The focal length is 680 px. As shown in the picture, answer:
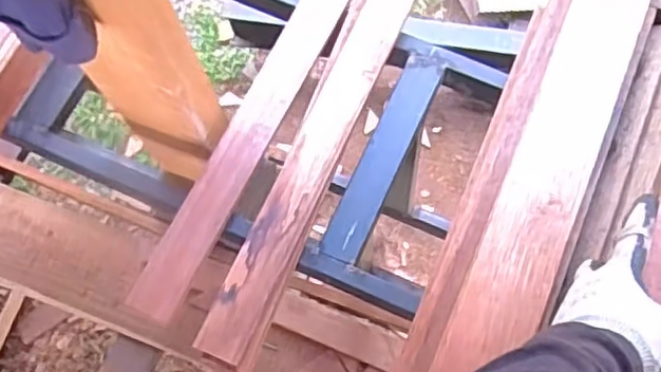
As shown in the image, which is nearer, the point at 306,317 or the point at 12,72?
the point at 12,72

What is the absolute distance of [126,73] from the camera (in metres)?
0.919

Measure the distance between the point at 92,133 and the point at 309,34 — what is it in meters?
1.435

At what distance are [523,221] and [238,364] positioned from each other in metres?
0.475

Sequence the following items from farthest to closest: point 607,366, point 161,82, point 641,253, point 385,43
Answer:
point 385,43, point 161,82, point 641,253, point 607,366

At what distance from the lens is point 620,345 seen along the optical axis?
38.8 centimetres

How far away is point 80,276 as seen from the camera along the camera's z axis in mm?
1363

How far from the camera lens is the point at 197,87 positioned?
93.9 cm

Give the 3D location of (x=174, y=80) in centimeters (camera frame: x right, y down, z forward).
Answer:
(-18.9, -12.6, 86.6)

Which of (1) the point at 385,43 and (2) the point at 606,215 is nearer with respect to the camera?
(2) the point at 606,215

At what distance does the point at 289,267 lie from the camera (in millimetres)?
923

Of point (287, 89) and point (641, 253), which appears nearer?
point (641, 253)

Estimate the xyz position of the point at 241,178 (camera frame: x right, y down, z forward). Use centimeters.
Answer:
(-12.4, -0.9, 97.3)

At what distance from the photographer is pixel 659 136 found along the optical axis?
1.956 ft

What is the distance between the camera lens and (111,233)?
1.386 m

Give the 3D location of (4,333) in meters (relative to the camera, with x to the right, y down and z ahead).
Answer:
(-0.961, 0.440, 2.062)

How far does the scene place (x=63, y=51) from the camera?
732 millimetres

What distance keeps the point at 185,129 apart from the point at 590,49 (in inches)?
22.82

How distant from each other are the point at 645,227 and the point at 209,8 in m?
2.119

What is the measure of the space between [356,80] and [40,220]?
760 millimetres

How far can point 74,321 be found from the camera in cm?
211.0

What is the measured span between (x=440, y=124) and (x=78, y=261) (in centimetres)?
124.0

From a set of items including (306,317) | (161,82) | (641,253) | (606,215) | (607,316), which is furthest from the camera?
(306,317)
